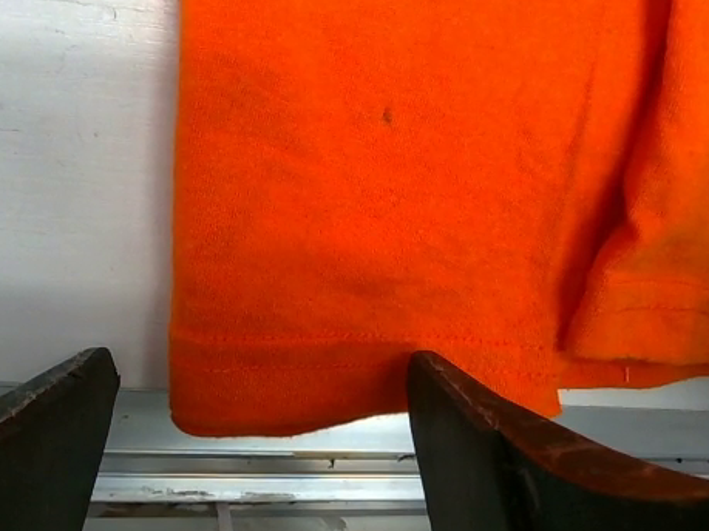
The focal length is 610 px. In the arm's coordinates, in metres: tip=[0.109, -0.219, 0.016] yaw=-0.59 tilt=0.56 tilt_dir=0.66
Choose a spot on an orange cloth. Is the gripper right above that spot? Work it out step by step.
Orange cloth: at (430, 101)
Going straight down, the gripper lands at: (256, 359)
Offset right in the image ≈ 0.040 m
Offset up in the image ≈ 0.061 m
Image right, in the arm's axes = (cos(yaw), sin(yaw)) = (cos(-0.59), sin(-0.59)) = (0.831, -0.556)
Image up, in the arm's axes = (-sin(yaw), cos(yaw)) = (0.556, 0.831)
Move = offset right × image right + offset up × image up = 0.040 × (0.831, -0.556) + 0.061 × (0.556, 0.831) = (0.067, 0.028) m
Target = tip + move = (0.109, -0.219) + (0.067, 0.028) = (0.176, -0.191) m
Length of the move = √(0.067² + 0.028²) = 0.073 m
Lined up (within 0.02 m)? 0.073 ≥ 0.02, so no
